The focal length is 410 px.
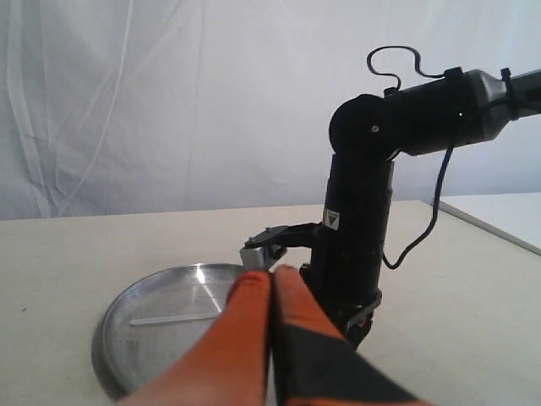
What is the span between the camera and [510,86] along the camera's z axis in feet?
1.03

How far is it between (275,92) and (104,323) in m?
0.57

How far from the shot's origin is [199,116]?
79.8cm

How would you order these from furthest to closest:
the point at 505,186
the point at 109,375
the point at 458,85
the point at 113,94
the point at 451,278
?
the point at 505,186 → the point at 113,94 → the point at 451,278 → the point at 109,375 → the point at 458,85

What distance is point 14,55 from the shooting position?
2.099 feet

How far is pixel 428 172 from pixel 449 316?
1.978ft

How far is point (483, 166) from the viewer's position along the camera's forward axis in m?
1.13

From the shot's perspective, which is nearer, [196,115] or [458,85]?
[458,85]

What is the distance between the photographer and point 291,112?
873 mm

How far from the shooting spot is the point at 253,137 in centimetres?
86.0

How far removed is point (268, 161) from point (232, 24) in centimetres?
28.5

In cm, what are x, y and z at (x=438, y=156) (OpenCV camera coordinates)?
(43.5, -7.2, 107.5)

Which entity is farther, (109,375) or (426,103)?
(109,375)

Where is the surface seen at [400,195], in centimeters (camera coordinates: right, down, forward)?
(34.0, 3.0, 107.9)

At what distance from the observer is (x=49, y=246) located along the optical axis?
56.2 cm

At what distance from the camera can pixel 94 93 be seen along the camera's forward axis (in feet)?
2.32

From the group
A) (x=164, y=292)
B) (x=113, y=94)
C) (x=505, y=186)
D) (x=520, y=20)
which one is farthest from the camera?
(x=505, y=186)

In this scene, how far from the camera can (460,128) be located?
31.2 cm

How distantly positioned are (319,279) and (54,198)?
1.882ft

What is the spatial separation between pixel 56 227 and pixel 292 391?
64.0cm

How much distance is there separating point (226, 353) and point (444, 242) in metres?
0.79

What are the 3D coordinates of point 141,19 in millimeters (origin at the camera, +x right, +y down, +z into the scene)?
(-211, -272, 695)

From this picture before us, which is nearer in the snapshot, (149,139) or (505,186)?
(149,139)
